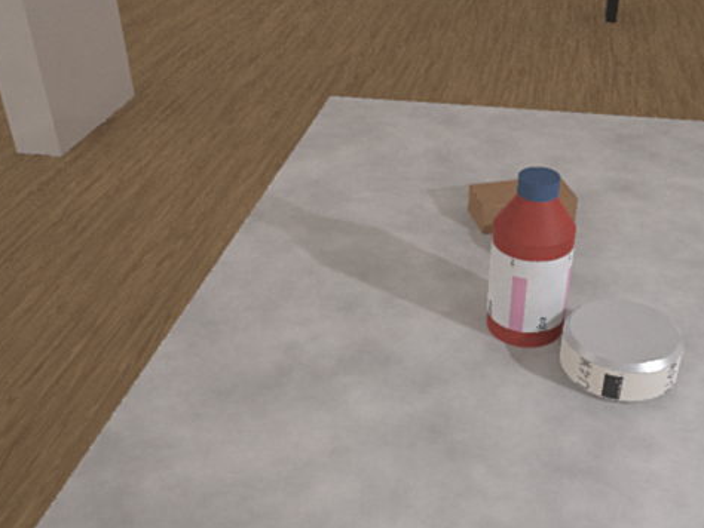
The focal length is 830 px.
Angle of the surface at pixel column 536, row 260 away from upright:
0°
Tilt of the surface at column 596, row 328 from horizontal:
0°
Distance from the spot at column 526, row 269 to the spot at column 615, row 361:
9.0 cm
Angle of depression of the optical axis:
33°
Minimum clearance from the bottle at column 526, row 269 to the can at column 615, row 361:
0.9 cm
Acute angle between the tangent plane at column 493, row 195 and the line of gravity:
90°
